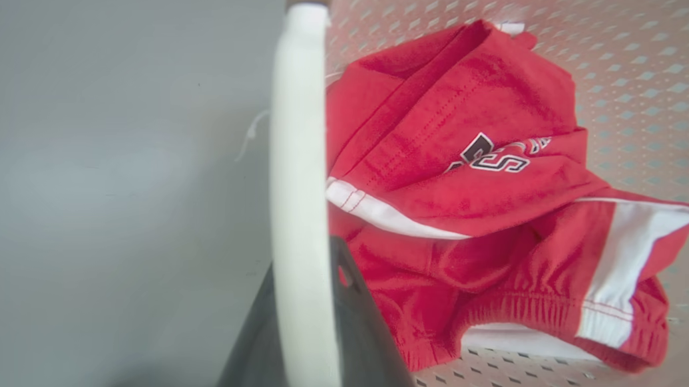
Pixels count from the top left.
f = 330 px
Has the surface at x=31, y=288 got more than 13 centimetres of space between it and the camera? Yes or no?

yes

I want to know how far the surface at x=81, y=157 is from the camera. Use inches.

approx. 12.3 inches

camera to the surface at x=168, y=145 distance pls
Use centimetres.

approx. 34.9 centimetres

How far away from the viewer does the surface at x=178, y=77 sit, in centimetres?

approx. 35.3 centimetres

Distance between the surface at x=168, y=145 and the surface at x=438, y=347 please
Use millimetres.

approx. 329 millimetres

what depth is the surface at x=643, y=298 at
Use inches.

approx. 6.7 inches

